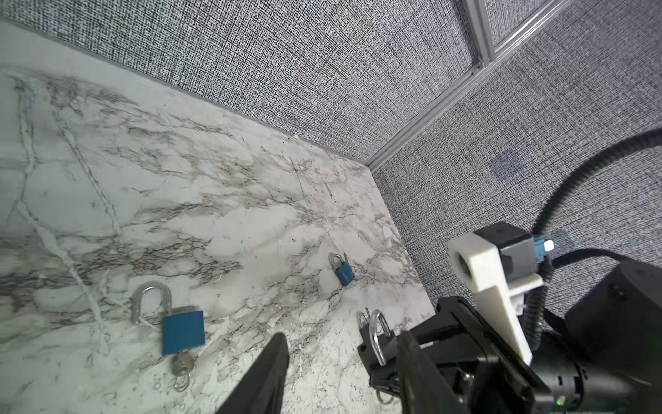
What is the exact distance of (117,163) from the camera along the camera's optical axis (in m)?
0.290

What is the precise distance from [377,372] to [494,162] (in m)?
0.704

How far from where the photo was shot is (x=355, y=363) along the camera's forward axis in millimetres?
393

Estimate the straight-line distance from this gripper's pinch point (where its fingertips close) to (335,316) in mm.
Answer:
343

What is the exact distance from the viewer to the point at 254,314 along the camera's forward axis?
31.6cm

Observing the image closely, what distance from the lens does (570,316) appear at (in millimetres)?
189

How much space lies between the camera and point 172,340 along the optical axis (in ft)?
0.771

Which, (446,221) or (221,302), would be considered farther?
(446,221)

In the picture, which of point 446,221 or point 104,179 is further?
point 446,221

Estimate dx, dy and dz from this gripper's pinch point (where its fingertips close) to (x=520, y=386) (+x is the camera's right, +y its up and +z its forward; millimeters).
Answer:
(119, -56, 58)

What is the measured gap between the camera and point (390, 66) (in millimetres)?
610

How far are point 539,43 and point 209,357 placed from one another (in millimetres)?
979

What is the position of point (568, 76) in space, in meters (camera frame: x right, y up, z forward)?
(0.580, 0.327, 0.590)

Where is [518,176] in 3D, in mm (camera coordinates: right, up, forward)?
(491, 93, 641)

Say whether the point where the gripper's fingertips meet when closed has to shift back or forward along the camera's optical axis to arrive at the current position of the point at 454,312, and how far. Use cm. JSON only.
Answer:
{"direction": "forward", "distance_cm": 11.3}

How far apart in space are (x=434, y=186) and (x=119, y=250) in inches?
30.71

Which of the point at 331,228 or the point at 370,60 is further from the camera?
the point at 370,60

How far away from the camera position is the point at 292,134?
0.633 meters

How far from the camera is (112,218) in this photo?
0.259m

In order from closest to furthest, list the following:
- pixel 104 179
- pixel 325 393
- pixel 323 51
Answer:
pixel 104 179 < pixel 325 393 < pixel 323 51

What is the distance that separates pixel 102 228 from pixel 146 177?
0.271 feet

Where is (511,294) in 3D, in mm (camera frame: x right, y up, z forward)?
(116, -52, 158)

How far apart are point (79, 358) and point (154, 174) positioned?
0.673ft

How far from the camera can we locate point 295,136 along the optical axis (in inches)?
24.31

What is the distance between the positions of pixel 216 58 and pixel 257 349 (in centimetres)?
51.9

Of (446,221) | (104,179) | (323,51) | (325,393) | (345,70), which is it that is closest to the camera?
(104,179)

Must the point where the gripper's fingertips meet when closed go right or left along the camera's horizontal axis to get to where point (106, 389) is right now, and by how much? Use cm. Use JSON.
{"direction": "left", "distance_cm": 20.1}
